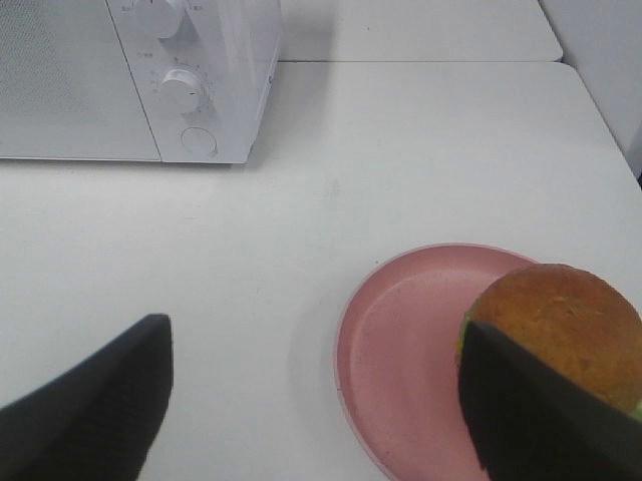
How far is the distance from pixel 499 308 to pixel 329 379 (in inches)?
5.45

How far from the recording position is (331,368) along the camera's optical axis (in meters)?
0.383

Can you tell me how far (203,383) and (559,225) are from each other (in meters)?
0.345

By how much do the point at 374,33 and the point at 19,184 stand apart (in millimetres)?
505

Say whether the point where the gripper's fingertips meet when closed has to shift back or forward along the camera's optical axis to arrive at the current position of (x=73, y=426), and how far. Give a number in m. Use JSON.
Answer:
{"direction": "back", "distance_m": 0.049}

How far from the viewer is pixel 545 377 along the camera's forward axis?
0.093m

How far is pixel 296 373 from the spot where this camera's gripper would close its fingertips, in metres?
0.274

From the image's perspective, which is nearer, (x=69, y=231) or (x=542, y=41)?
(x=69, y=231)

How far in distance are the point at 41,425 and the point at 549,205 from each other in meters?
0.494

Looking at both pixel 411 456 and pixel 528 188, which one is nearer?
pixel 411 456

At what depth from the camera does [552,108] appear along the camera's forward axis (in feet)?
1.954

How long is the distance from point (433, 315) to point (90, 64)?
1.191ft

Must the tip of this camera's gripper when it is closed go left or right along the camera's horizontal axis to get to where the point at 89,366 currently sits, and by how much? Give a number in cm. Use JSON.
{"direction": "left", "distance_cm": 4.1}

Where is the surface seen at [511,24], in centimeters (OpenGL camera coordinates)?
(27.5, 28.9, -73.8)

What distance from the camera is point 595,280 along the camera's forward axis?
1.007ft

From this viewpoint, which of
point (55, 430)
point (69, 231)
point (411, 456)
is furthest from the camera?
point (69, 231)

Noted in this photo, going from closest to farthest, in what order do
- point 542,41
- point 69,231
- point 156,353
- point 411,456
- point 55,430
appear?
point 55,430
point 156,353
point 411,456
point 69,231
point 542,41

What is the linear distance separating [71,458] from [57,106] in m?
0.483

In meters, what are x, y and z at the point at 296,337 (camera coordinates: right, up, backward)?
(-0.020, -0.092, -0.402)

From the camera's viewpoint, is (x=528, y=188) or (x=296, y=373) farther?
(x=528, y=188)

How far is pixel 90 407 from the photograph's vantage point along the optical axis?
77 millimetres

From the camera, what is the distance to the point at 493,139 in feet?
1.840

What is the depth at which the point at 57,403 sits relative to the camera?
0.252 feet

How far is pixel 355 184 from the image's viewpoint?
0.521 meters

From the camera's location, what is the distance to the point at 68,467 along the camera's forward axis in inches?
2.73

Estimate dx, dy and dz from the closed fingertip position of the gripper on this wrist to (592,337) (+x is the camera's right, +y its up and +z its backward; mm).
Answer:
(150, -33, -162)

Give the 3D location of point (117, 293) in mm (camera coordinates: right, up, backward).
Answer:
(-178, -62, -440)
